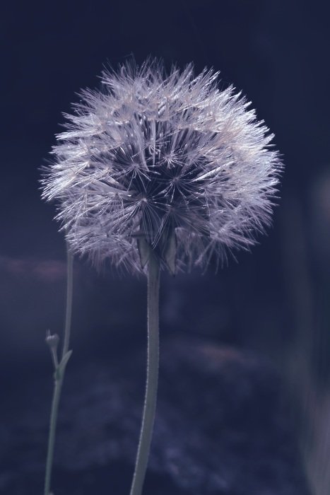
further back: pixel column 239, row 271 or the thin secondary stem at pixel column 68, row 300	pixel column 239, row 271
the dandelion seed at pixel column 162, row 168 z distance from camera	14.9cm
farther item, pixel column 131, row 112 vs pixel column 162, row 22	pixel column 162, row 22
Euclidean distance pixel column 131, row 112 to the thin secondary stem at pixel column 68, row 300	4.2cm
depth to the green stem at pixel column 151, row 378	14.6cm
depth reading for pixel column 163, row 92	15.5cm
